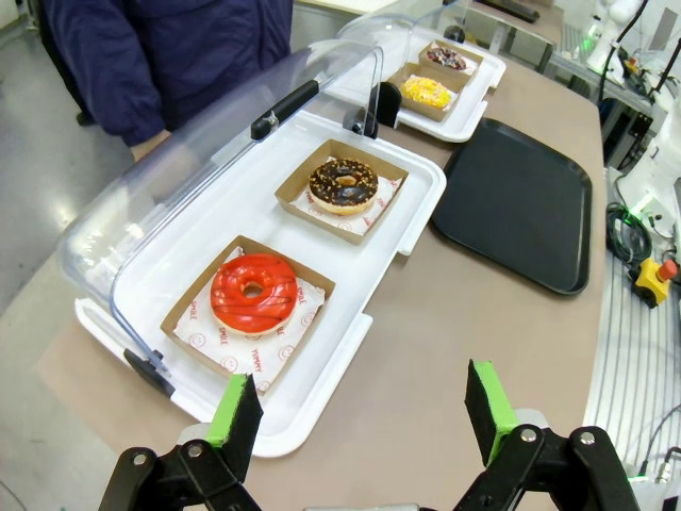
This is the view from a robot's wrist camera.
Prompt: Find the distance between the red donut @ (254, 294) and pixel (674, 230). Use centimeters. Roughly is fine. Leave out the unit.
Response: 101

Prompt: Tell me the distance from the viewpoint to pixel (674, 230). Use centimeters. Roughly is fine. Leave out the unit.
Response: 72

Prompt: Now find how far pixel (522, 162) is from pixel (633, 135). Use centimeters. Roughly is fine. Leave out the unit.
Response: 184

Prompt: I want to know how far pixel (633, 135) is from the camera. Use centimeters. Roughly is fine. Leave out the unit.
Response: 170

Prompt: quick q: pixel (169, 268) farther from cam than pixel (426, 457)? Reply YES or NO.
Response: YES

